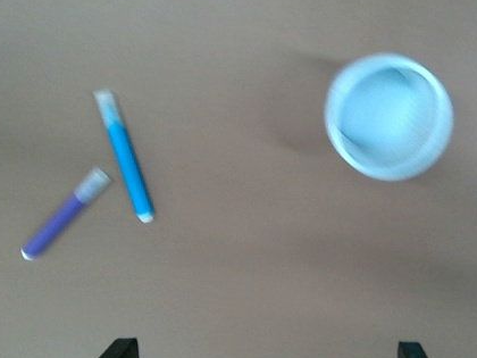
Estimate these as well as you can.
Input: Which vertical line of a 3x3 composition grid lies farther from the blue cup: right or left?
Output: left
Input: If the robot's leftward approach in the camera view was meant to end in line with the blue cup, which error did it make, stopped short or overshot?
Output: overshot
